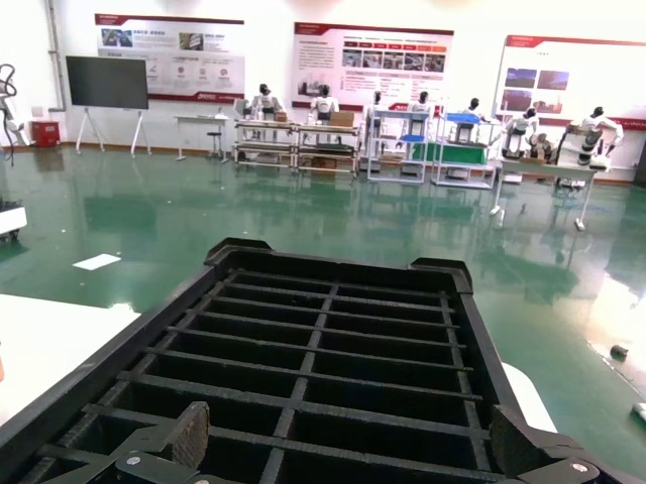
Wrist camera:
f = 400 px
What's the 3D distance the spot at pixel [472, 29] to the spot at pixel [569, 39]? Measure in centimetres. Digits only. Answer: 134
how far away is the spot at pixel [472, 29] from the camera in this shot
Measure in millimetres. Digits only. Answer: 5701
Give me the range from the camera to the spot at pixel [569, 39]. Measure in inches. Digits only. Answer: 218
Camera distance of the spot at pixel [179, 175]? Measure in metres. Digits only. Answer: 5.44
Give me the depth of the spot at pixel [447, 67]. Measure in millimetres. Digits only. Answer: 5869
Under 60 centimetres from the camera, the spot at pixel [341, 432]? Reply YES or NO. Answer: YES.
